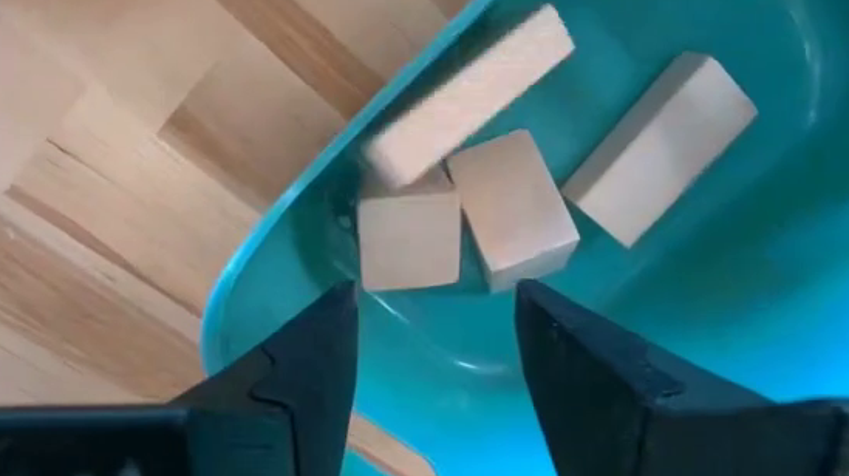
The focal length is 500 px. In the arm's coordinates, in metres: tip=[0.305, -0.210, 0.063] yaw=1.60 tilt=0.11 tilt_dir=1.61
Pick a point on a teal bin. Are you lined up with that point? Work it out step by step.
Teal bin: pixel (744, 285)
Where the gripper would land: (416, 233)
Offset right in the image ≈ 0.113 m
Offset up in the image ≈ -0.025 m
Image right, in the arm's axes = (cos(yaw), sin(yaw)) = (cos(1.60), sin(1.60)) = (-0.029, 1.000)
Image up, in the arm's axes = (-sin(yaw), cos(yaw)) = (-1.000, -0.029)
Move = offset right × image right + offset up × image up = 0.113 × (-0.029, 1.000) + (-0.025) × (-1.000, -0.029) = (0.022, 0.114) m
Goal = tip + move = (0.305, -0.210) + (0.022, 0.114) = (0.327, -0.096) m
Distance to move = √(0.022² + 0.114²) = 0.116 m
Lined up (within 0.02 m)? 0.116 ≥ 0.02, so no
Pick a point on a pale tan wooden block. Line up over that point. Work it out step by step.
Pale tan wooden block: pixel (525, 229)
Where the gripper would land: (416, 233)
Offset right in the image ≈ 0.035 m
Offset up in the image ≈ -0.003 m
Image right, in the arm's axes = (cos(yaw), sin(yaw)) = (cos(1.60), sin(1.60)) = (-0.029, 1.000)
Image up, in the arm's axes = (-sin(yaw), cos(yaw)) = (-1.000, -0.029)
Move = offset right × image right + offset up × image up = 0.035 × (-0.029, 1.000) + (-0.003) × (-1.000, -0.029) = (0.002, 0.035) m
Goal = tip + move = (0.305, -0.210) + (0.002, 0.035) = (0.307, -0.175) m
Distance to move = √(0.002² + 0.035²) = 0.035 m
Already lined up (within 0.02 m)? 0.035 ≥ 0.02, so no
